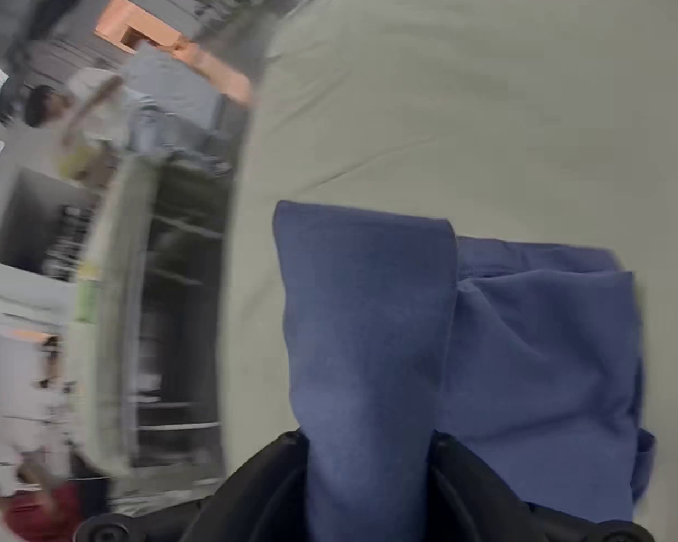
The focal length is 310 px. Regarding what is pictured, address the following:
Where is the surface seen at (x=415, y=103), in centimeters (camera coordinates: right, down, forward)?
(7.9, -18.3, 30.4)

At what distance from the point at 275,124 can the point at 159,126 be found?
3.933 ft

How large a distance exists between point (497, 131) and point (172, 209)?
1326mm

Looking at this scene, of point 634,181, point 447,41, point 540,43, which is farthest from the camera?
point 447,41

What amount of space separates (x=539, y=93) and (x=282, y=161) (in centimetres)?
35.9

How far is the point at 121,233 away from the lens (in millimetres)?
994

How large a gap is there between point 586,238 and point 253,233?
0.42 meters

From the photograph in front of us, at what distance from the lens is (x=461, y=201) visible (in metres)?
0.24

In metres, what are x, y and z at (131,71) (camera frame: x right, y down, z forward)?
(-1.396, -1.326, 1.516)

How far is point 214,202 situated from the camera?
4.714 feet

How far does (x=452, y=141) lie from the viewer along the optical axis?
0.848 ft

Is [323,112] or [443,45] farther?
[323,112]

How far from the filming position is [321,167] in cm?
38.3

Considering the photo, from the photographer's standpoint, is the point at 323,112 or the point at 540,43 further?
the point at 323,112

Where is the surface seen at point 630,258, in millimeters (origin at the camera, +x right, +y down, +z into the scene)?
(183, -11, 140)

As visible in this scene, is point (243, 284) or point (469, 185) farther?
point (243, 284)

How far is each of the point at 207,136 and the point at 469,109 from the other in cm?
217.3

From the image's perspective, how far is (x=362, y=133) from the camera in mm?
347

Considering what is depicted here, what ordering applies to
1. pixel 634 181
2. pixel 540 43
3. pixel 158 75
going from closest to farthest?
pixel 634 181
pixel 540 43
pixel 158 75

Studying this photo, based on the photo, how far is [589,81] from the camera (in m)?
0.18

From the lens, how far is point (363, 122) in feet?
1.16

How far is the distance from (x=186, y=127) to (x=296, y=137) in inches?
71.52

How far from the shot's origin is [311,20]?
0.60 meters
